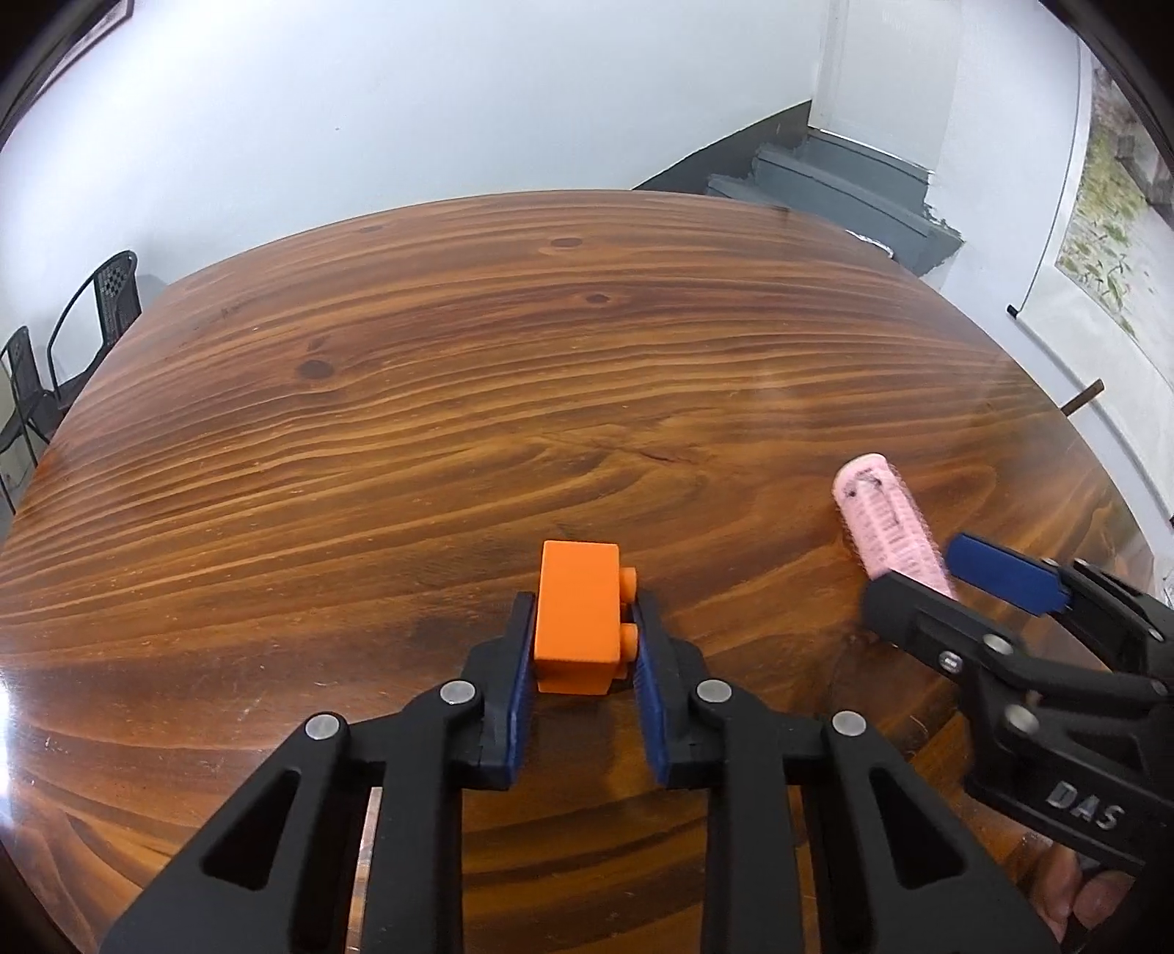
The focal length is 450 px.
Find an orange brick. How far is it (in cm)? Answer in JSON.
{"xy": [576, 613], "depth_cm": 9.8}
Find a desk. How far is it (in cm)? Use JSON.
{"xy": [513, 381], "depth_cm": 20.4}
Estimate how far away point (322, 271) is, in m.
0.304
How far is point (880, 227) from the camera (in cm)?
100.4
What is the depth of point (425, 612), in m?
0.129
